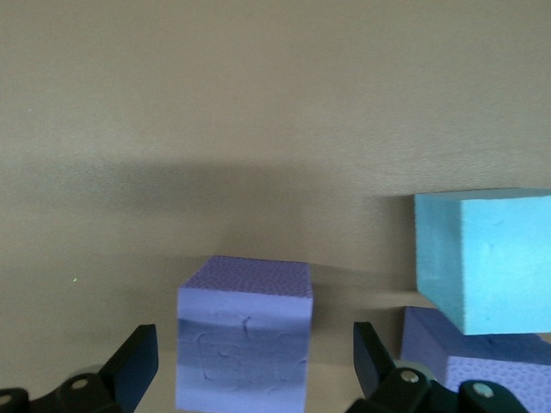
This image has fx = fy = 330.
How much should the hand move up or down, in its own frame, to line up with the blue block near 485,240? Answer in a sentence. In the gripper's frame, the blue block near 485,240 sits relative to its pointing line, up or down, at 1.9 inches up.
Robot, is the purple block near 511,360 under 8 inches from your finger tips? yes
How far is the blue block near 485,240 displaced sideways from the gripper fingers? Answer in a sentence. Compared with the fingertips, the blue block near 485,240 sits off to the side by 3.9 inches right.
